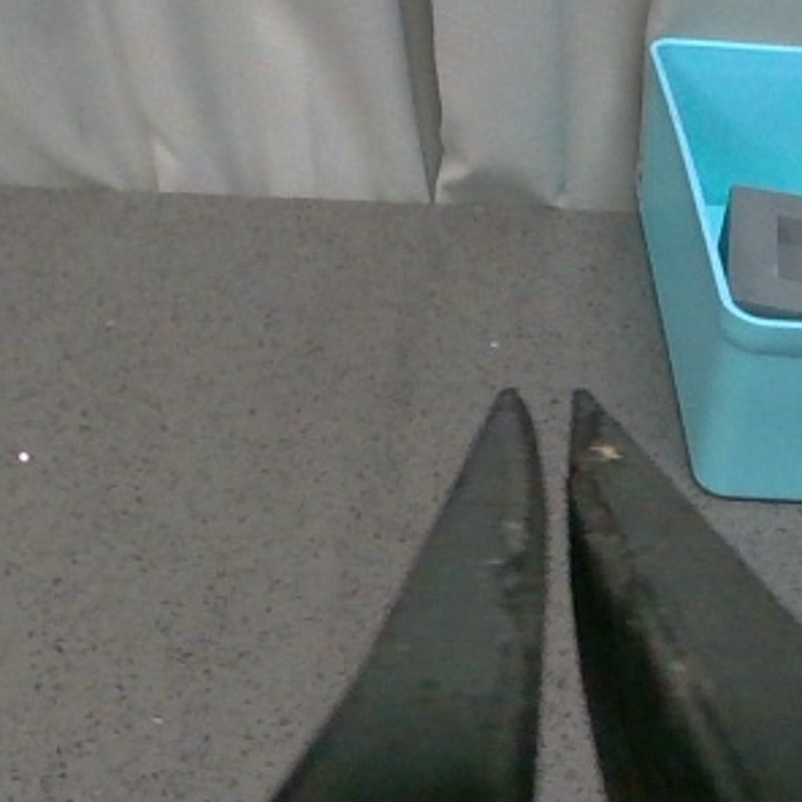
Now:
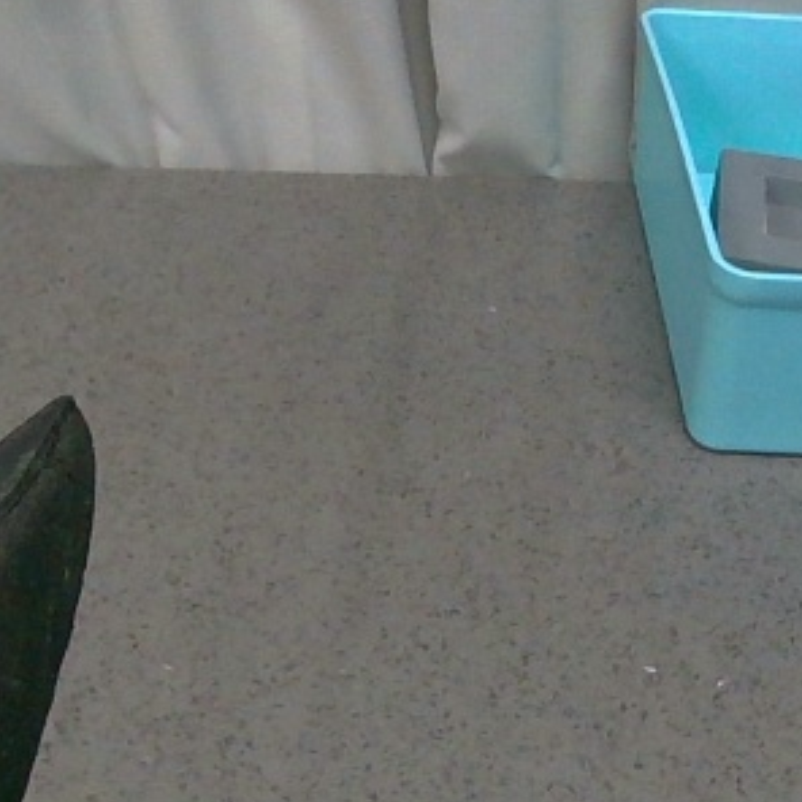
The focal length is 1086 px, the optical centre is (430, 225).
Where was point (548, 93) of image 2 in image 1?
[554, 122]
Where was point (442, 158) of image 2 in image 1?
[446, 186]
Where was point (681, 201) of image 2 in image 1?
[689, 239]
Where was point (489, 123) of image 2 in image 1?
[493, 151]
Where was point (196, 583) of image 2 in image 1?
[187, 631]
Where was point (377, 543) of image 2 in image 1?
[375, 590]
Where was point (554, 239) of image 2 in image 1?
[558, 272]
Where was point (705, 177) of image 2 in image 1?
[714, 213]
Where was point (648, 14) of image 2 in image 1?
[658, 44]
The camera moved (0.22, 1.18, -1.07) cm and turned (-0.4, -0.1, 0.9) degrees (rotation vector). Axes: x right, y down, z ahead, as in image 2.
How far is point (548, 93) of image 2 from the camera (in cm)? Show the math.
Match in image 1: (554, 122)
Lens distortion: small
Without the rotation = (554, 122) rotated by (0.4, 0.1, -0.9) degrees = (554, 112)
Parallax in y = 112 - 93 = 19 px
Pixels from centre = 112 - 225 = -113 px
Depth = (focal length * move down - pixels from centre * move ahead) / parallax = (1086 * 1.18 - (-113) * (-1.07)) / 19 = (1281.48 - 120.91) / 19 = 1160.57 / 19 = 61.1 cm
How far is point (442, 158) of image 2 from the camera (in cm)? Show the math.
Match in image 1: (446, 186)
Lens distortion: small
Without the rotation = (446, 186) rotated by (0.4, 0.1, -0.9) degrees = (447, 178)
Parallax in y = 178 - 158 = 20 px
Pixels from centre = 178 - 225 = -47 px
Depth = (focal length * move down - pixels from centre * move ahead) / parallax = (1086 * 1.18 - (-47) * (-1.07)) / 20 = (1281.48 - 50.29) / 20 = 1231.19 / 20 = 61.6 cm
